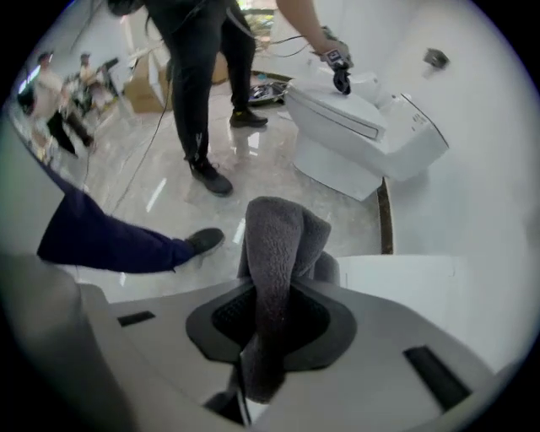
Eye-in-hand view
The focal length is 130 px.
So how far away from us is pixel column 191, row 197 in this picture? About 23.9 in
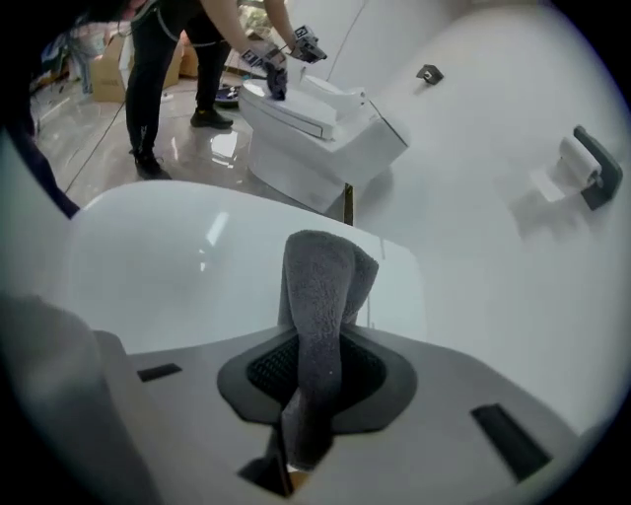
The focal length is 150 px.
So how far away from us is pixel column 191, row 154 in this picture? About 23.1 in
